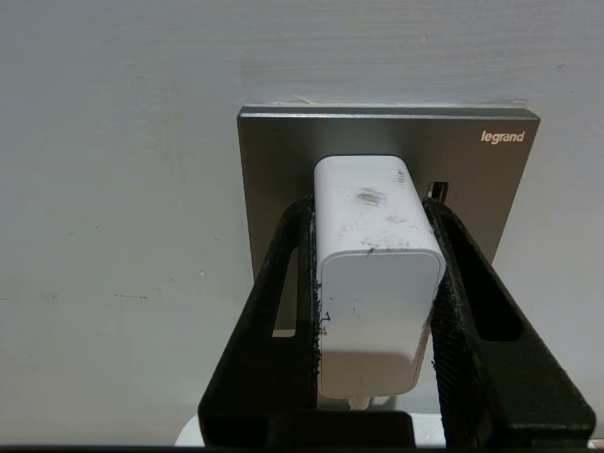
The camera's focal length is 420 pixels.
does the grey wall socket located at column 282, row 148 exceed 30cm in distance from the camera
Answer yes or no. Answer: no
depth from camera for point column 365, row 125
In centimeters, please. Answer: 11.4cm
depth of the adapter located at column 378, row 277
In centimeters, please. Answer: 9.6cm
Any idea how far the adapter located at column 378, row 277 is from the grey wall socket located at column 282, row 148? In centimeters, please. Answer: 4.7cm
